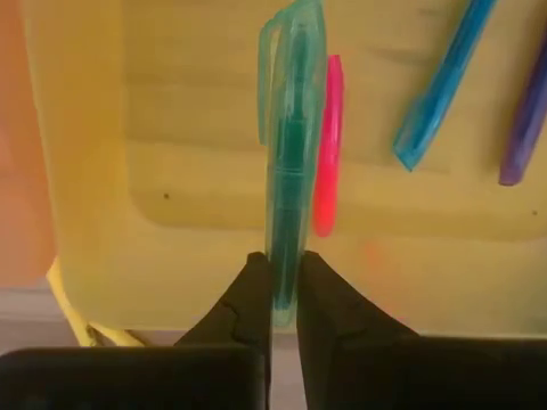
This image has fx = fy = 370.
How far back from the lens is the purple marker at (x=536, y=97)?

18.1cm.

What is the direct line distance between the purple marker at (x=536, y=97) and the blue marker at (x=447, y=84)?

4.7cm.

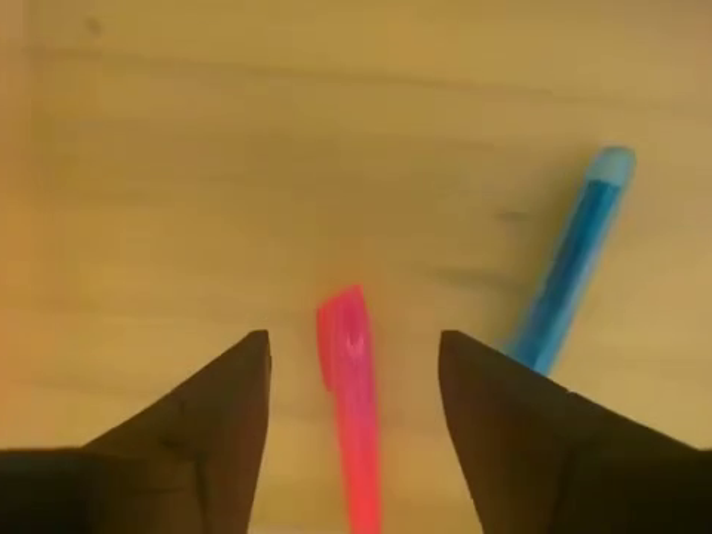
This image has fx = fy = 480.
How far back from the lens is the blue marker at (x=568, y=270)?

13.2cm.

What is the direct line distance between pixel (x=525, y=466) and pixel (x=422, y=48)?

9.8cm.

